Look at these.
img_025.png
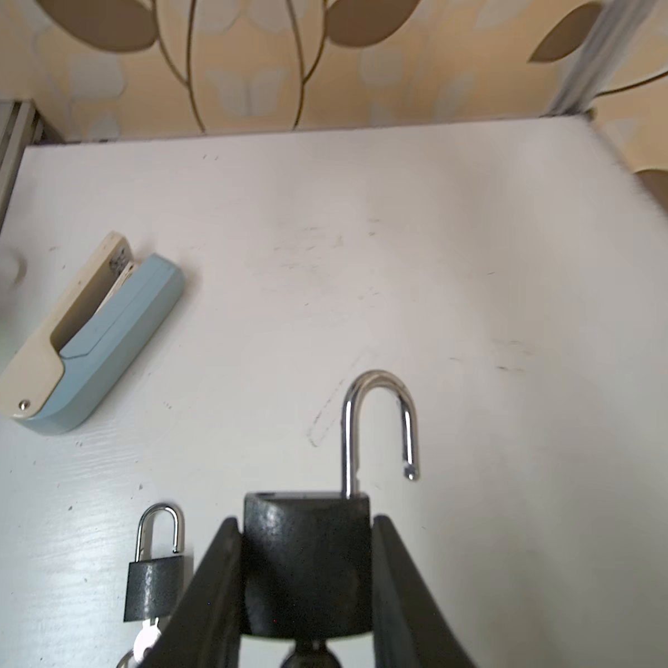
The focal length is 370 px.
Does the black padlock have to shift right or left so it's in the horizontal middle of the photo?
right
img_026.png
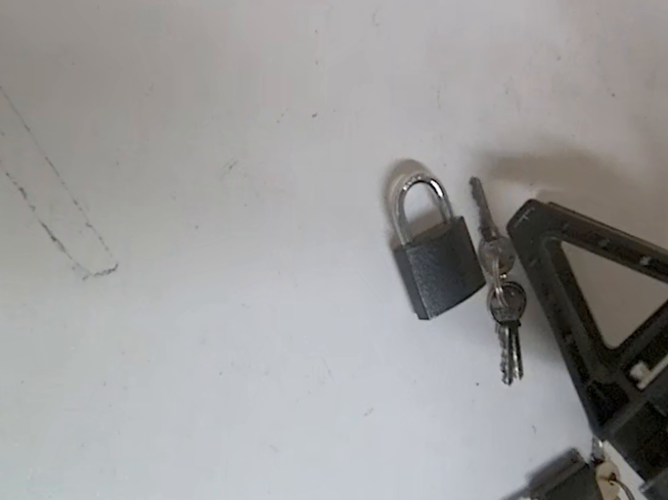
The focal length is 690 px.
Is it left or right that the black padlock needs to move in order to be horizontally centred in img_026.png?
left
